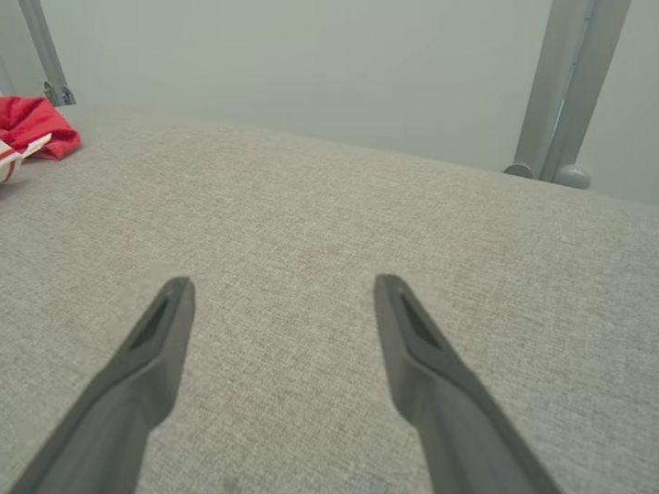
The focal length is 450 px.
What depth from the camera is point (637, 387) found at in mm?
180

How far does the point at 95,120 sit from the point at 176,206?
23.7 centimetres

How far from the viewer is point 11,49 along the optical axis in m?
0.890

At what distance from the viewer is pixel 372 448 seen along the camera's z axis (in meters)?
0.157

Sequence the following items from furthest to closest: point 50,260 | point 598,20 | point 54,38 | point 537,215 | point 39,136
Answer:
point 54,38
point 598,20
point 39,136
point 537,215
point 50,260

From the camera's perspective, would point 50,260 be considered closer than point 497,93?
Yes

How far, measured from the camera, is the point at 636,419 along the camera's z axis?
0.169m

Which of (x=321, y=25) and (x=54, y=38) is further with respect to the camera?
(x=54, y=38)

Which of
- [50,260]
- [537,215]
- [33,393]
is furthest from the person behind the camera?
[537,215]

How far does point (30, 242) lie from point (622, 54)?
0.594 metres

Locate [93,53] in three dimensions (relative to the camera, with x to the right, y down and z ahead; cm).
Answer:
(-49.0, -40.6, 88.5)

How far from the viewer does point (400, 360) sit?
8.9 centimetres

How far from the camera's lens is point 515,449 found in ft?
0.226

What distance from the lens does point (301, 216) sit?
0.275m

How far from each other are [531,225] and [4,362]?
282 mm

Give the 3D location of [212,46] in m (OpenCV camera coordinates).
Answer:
(-0.196, -0.337, 0.740)

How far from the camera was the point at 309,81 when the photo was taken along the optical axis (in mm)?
694

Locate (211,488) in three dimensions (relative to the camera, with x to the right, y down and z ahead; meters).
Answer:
(-0.039, 0.080, 0.144)

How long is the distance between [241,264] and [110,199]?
0.126 metres

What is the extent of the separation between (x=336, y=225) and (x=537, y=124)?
0.431 m

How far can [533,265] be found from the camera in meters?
0.239

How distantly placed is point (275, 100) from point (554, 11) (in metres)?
0.399

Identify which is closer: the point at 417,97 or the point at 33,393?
the point at 33,393
